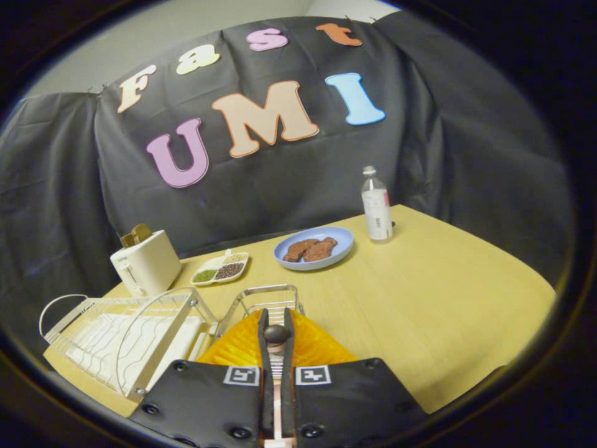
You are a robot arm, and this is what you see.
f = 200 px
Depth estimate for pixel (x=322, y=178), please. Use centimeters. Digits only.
76.1
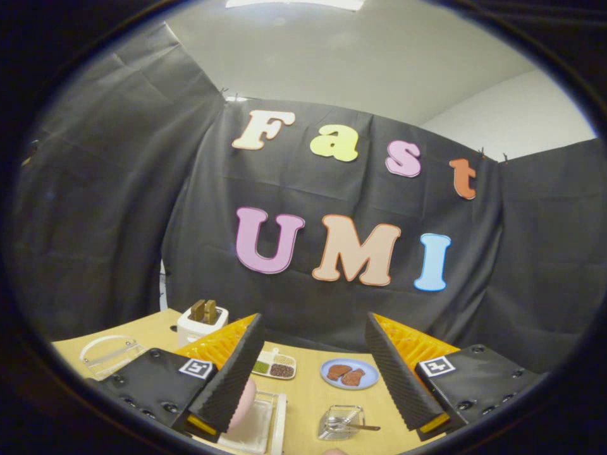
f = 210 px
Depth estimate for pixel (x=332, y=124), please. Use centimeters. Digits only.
105.1
